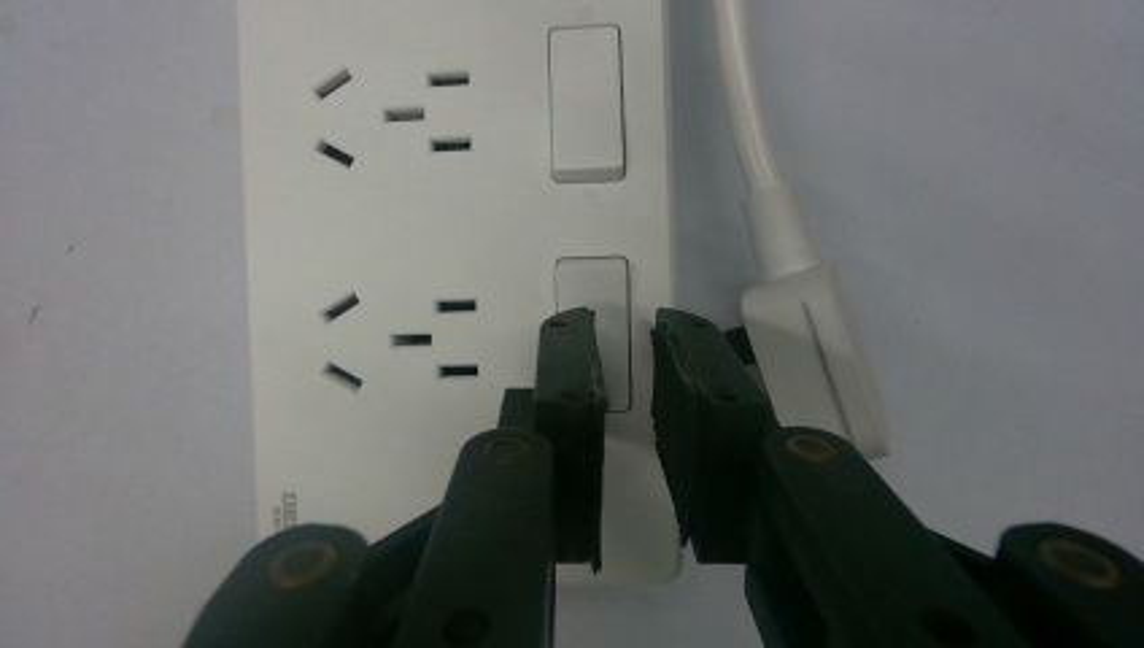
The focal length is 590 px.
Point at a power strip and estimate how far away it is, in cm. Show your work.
Position in the image: (460, 125)
Opposite edges: (253, 296), (671, 286)
Size in pixels = √((671 − 253)² + (296 − 286)²) = 418 px
True size ≈ 8.4 cm
Depth = focal length × true size ÷ size in pixels = 590 × 8.4 ÷ 418 = 11.9 cm
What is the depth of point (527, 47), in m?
0.113
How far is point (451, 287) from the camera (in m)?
0.115
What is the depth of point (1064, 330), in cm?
13.2
